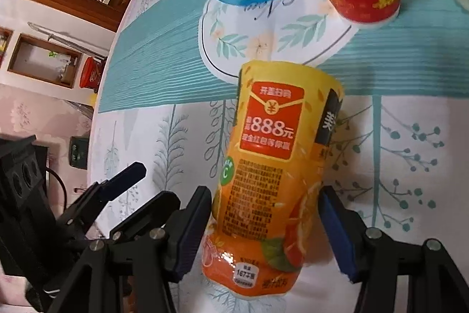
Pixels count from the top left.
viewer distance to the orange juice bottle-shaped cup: 95 mm
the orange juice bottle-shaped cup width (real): 49 mm
